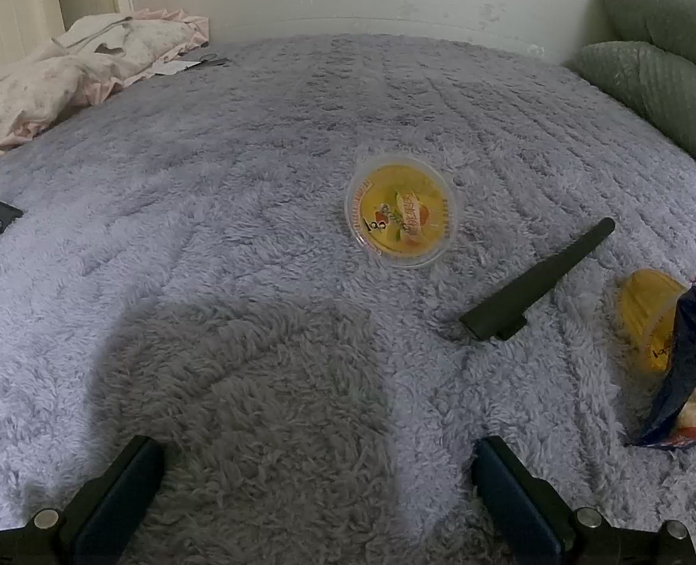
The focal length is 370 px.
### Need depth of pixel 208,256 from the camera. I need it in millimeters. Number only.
148

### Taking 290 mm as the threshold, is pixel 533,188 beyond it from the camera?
No

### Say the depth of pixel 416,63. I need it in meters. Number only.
0.463

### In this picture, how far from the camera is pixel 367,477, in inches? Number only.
3.4

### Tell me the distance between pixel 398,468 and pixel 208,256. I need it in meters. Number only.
0.111

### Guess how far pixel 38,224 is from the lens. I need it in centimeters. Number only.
17.9

